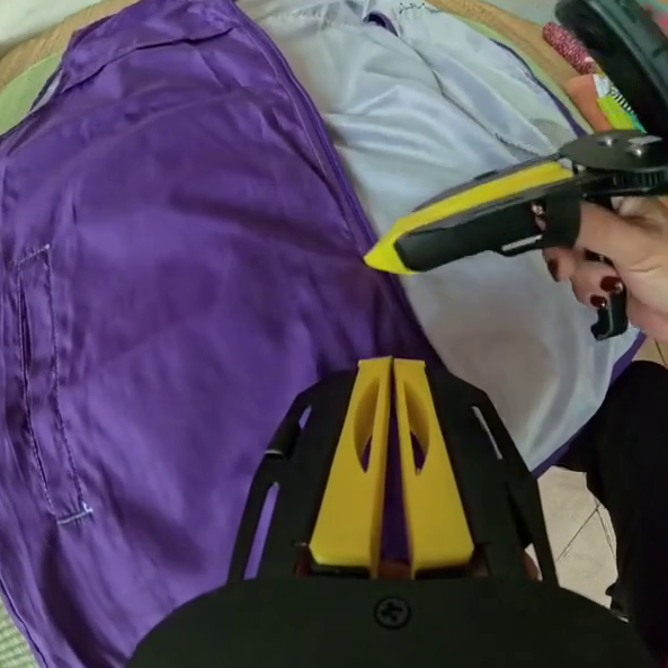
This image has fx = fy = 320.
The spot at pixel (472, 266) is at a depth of 288 millimeters.
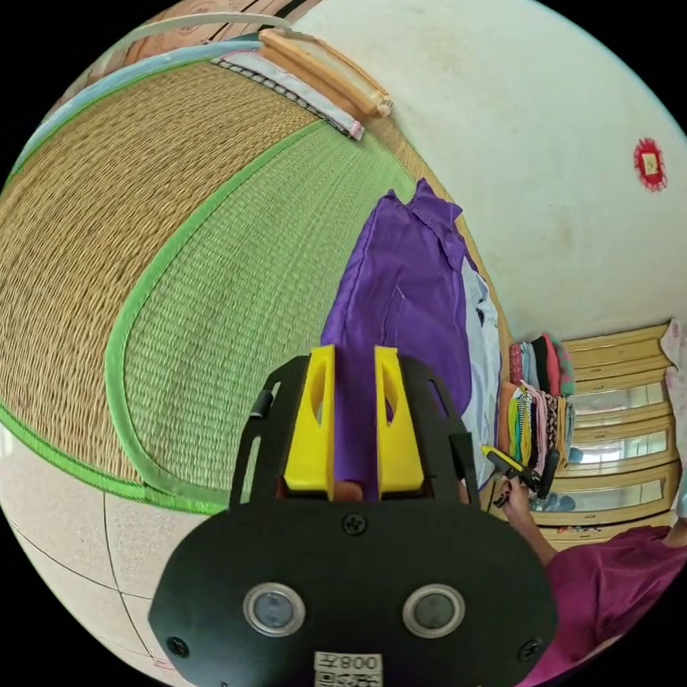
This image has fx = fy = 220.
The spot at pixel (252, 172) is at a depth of 250 millimeters.
